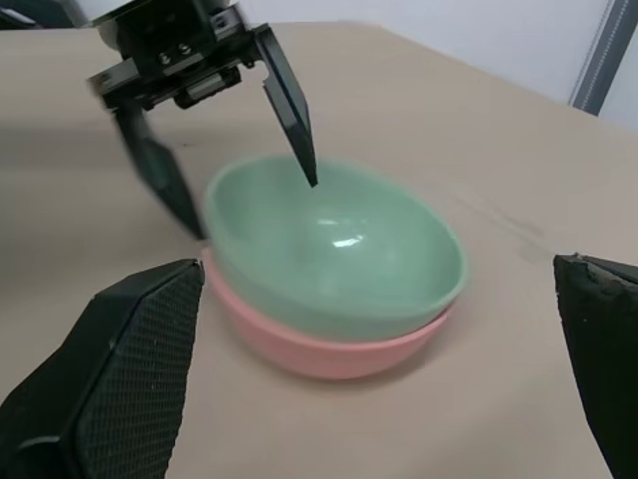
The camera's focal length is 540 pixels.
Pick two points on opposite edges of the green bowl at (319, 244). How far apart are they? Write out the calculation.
Real size ≈ 13.1 cm
Edges: (207, 188), (445, 307)
Size in pixels = √((445 − 207)² + (307 − 188)²) = 266 px
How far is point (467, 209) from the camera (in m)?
0.414
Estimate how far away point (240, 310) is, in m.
0.243
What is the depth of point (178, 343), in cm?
8.5
